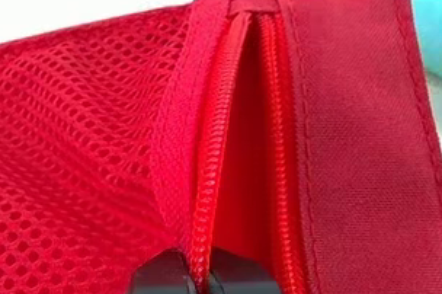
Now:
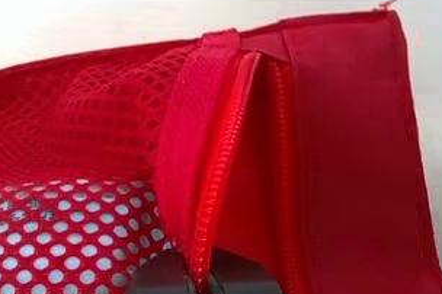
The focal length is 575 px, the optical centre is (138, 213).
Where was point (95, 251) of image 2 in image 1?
moved
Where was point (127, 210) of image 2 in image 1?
moved
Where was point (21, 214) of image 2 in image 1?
moved
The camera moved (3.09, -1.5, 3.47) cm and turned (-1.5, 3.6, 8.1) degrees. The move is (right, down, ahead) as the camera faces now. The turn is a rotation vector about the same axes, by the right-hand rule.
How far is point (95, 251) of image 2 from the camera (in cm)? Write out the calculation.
In image 1: it moved, so can't triangulate
Depth ≈ 10.3 cm
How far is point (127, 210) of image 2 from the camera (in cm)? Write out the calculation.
In image 1: it moved, so can't triangulate
Depth ≈ 10.8 cm
